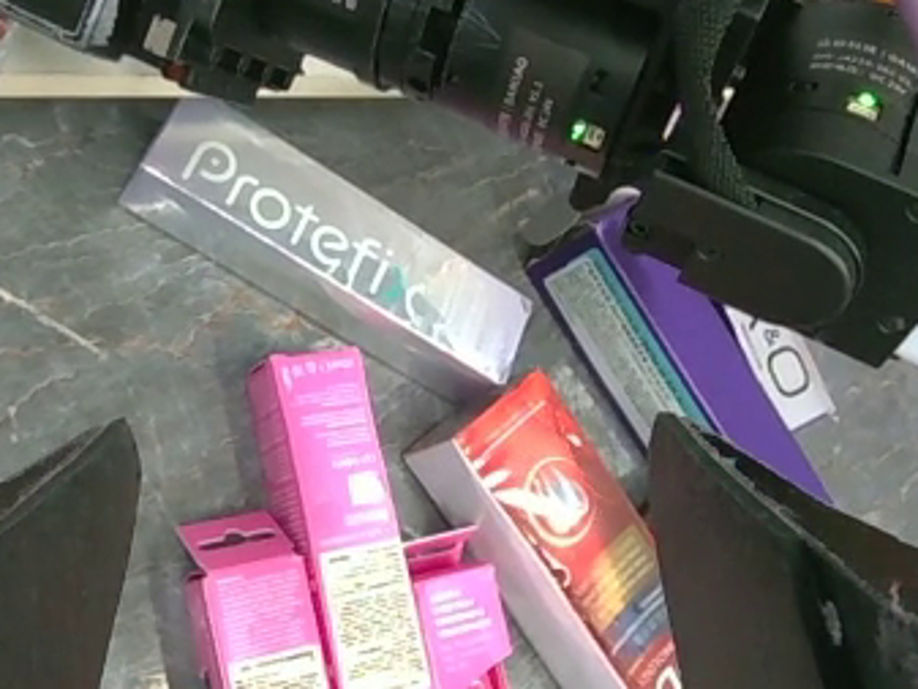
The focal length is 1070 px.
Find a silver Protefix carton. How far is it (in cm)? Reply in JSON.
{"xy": [219, 183], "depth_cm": 40.1}
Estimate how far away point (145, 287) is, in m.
0.41
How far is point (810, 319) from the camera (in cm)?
25.1
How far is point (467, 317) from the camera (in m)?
0.44
